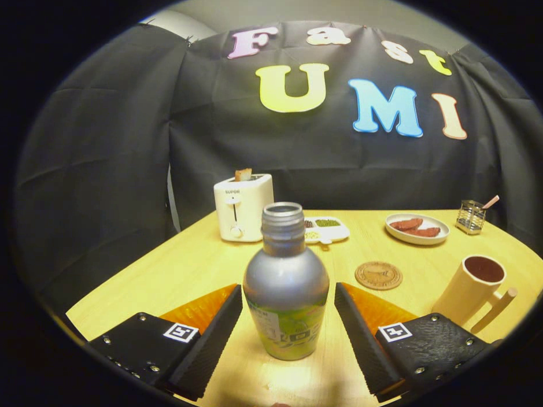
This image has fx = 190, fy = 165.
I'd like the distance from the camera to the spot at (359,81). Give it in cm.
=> 58.7
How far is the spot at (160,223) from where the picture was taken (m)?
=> 0.759
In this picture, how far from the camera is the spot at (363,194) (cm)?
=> 69.9
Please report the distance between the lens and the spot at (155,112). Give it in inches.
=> 25.9
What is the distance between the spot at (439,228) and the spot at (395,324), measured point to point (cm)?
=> 48.8
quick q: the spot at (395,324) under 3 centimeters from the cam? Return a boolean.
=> False
